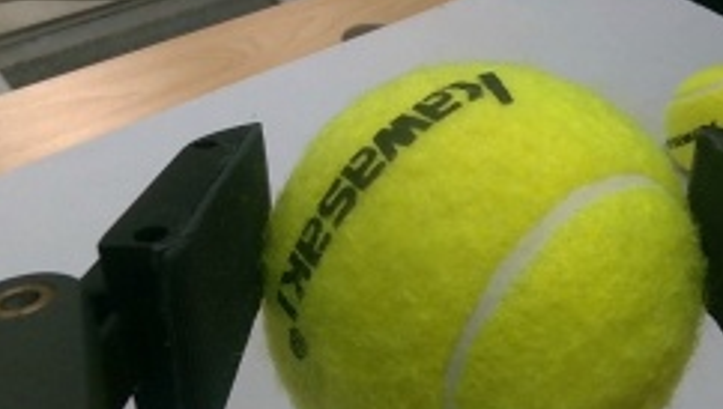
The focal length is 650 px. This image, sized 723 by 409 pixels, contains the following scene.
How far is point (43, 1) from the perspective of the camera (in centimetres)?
187.8

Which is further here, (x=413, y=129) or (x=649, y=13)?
(x=649, y=13)

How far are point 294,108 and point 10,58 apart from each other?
5.004ft

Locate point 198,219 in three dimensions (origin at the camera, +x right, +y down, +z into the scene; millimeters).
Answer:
(-19, 2, 78)

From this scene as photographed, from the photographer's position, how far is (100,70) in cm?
46.7

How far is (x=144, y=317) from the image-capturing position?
2.95 inches

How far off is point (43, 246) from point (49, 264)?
0.042 feet

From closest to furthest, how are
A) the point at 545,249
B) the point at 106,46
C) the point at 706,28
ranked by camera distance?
the point at 545,249 < the point at 706,28 < the point at 106,46

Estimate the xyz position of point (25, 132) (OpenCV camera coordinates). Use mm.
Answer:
(-200, -43, 416)

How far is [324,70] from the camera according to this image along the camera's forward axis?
1.444 ft

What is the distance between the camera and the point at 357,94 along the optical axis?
420 millimetres

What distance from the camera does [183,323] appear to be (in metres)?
0.075

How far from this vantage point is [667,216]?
0.236 ft

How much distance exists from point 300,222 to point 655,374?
4.5 cm

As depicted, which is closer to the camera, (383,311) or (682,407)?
(383,311)

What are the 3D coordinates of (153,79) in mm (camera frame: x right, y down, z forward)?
(-139, -85, 462)

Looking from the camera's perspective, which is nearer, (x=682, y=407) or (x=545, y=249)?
(x=545, y=249)

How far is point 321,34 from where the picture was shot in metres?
0.516

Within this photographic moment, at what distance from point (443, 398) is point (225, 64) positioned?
44.2 cm

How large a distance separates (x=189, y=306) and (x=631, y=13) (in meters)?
0.540

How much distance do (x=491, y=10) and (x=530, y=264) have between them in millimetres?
486

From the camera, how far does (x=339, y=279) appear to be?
7.0cm

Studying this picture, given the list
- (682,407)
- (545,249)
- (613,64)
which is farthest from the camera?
(613,64)
